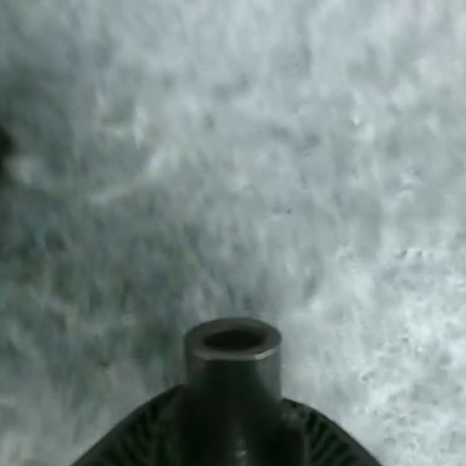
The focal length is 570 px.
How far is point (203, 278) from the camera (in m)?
0.138
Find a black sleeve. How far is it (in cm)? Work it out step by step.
Position in the image: (233, 378)
Endpoints: (184, 425), (281, 407)
Span in the image = √((281 - 184)² + (425 - 407)²) = 99 px
Actual span ≈ 2.0 cm
Depth = focal length · actual span / span in the image = 570 · 2.0 / 99 = 11.5 cm
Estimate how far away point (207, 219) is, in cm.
13.7
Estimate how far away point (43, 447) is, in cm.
14.7
